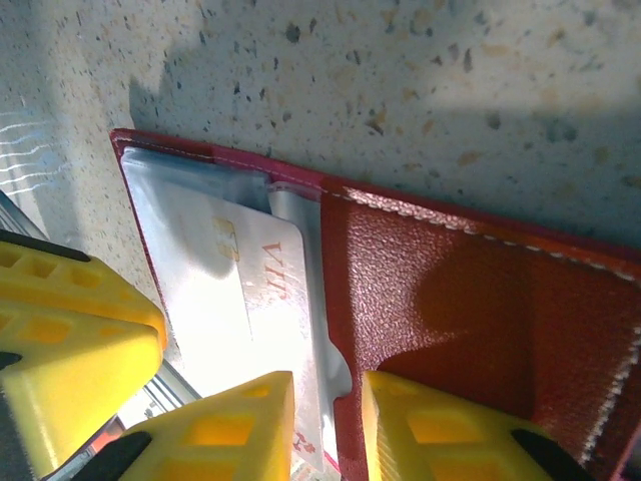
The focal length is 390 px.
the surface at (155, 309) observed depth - 0.13 m
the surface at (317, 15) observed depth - 0.07 m
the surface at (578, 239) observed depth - 0.05 m
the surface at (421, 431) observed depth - 0.07 m
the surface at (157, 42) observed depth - 0.11 m
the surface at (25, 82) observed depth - 0.21 m
